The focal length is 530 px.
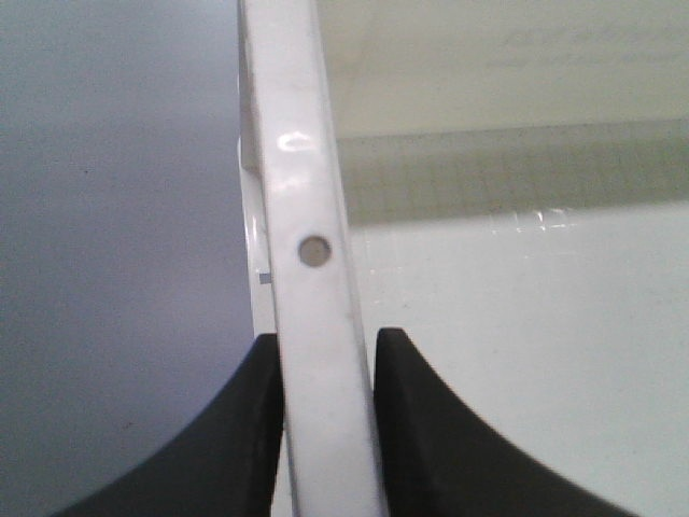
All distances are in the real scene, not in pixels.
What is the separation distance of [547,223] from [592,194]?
0.117 ft

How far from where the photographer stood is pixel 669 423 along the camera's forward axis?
0.305 metres

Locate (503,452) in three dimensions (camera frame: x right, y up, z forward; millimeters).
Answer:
(24, -30, 74)

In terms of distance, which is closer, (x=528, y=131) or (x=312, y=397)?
(x=312, y=397)

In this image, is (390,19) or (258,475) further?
(390,19)

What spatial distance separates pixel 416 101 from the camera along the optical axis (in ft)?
1.011

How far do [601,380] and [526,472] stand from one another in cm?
27.3

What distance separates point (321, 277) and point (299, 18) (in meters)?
0.058

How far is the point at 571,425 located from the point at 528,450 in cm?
2.9

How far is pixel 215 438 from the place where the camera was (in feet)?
0.248

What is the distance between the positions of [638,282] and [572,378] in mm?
76

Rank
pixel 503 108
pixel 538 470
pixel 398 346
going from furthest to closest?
pixel 503 108 > pixel 398 346 > pixel 538 470

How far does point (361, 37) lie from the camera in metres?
0.231

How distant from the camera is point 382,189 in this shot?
32.2 cm

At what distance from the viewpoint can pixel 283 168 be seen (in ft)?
0.336

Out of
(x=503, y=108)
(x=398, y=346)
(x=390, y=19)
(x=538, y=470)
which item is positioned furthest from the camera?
(x=503, y=108)

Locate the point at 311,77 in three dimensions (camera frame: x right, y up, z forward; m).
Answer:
(-0.004, 0.033, 0.112)

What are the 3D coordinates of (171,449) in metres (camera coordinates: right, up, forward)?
(-0.022, -0.029, 0.073)

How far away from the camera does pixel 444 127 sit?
347 mm

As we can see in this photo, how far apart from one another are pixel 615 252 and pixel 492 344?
10.1 centimetres

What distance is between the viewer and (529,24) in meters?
0.257

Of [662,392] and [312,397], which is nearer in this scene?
[312,397]

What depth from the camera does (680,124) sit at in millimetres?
382
